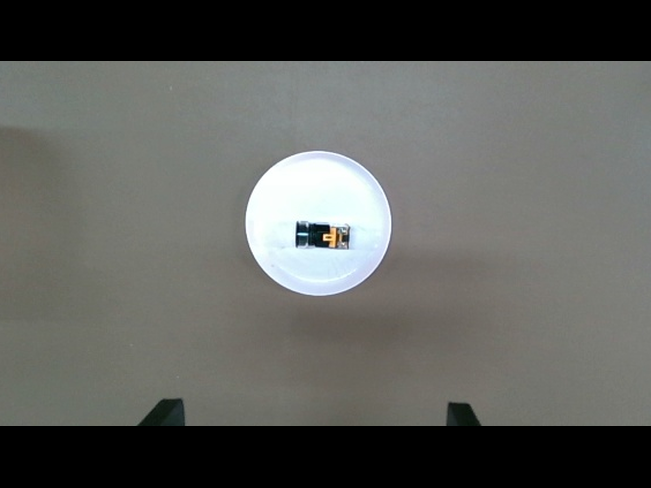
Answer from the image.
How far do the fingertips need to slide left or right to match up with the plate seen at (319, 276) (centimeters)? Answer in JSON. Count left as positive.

{"left_cm": 2.5}

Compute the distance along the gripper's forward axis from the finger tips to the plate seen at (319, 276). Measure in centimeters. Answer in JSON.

{"estimate_cm": 43.3}

